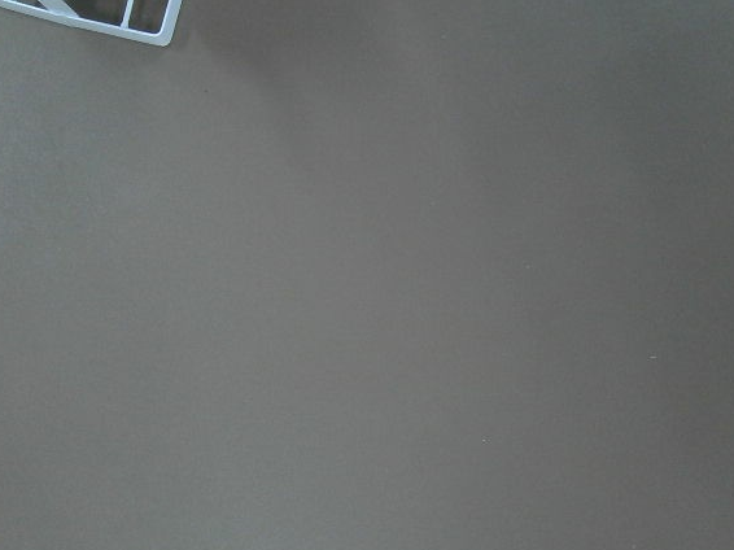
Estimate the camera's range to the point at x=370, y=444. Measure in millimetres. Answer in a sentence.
The picture puts the point at x=370, y=444 at a depth of 369 mm.
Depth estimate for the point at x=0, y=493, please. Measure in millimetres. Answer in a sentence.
From the lens, the point at x=0, y=493 is about 378 mm away.
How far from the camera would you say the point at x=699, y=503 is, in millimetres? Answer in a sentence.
The distance from the camera to the point at x=699, y=503 comes out to 357 mm.
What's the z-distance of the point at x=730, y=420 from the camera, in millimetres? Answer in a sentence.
The range from the camera to the point at x=730, y=420 is 360 mm.
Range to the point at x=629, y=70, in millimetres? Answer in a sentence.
Measured from the camera, the point at x=629, y=70 is 377 mm away.
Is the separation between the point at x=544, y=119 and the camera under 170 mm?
No
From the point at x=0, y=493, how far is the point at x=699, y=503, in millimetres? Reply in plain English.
Straight-line distance, the point at x=0, y=493 to the point at x=699, y=503: 434 mm.
